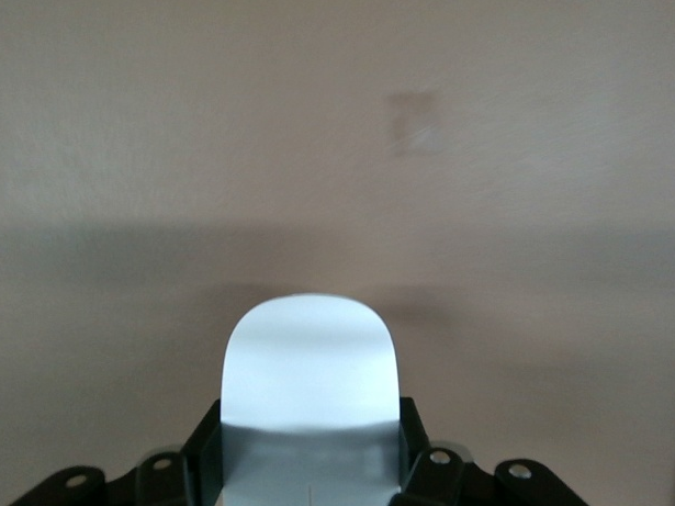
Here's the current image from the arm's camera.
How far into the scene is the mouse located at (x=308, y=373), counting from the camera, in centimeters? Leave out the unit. 13.8
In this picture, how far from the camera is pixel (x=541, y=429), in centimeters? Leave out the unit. 20.8
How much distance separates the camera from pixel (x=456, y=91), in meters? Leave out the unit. 0.191
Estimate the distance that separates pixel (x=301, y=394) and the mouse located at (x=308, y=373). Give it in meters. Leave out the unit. 0.007
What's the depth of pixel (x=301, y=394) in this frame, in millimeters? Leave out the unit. 136
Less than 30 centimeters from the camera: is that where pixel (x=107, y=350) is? Yes
